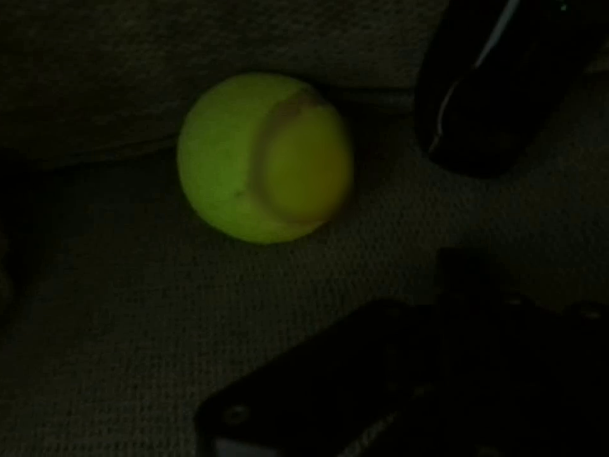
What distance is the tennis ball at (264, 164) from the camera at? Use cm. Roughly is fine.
It's about 15 cm away.
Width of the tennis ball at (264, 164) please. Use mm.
Best guess: 58 mm.
